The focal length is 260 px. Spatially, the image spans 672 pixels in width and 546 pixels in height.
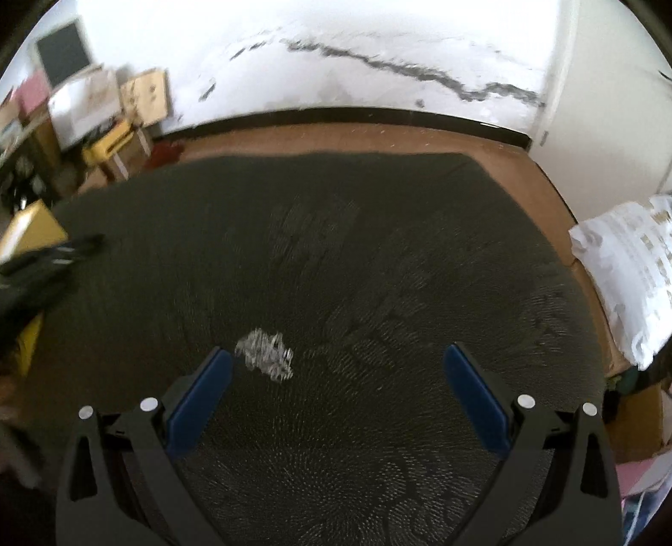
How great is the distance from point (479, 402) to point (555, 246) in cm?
113.5

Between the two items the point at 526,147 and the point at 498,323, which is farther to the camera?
the point at 526,147

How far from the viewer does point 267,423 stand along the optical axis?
15.4 centimetres

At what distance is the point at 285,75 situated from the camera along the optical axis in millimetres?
1094

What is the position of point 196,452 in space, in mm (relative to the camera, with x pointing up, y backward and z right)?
(-131, -138, -103)

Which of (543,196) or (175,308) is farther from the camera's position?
(543,196)

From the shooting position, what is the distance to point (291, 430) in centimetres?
15.1

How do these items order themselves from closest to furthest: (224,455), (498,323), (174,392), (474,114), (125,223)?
(174,392), (224,455), (498,323), (125,223), (474,114)

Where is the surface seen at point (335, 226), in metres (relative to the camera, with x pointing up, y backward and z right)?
(0.045, -0.250, 0.000)

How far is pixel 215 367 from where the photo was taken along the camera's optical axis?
9.4 centimetres

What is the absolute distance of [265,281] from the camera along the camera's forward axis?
218mm

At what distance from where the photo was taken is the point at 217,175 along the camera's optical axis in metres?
0.319

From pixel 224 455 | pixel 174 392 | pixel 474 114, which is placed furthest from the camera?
pixel 474 114

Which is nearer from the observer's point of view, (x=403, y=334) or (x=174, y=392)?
(x=174, y=392)

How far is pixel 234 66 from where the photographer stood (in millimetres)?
1020

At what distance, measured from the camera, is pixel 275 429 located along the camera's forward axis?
15.2cm

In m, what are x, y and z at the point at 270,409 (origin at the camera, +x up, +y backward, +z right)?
(-0.094, -0.160, -0.046)

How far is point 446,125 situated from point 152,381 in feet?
5.379

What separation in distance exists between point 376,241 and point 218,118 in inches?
62.86

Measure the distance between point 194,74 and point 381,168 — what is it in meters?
1.527

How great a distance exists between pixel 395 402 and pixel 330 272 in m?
0.117

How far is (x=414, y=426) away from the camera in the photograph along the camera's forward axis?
149 millimetres

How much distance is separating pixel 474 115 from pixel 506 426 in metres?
1.645
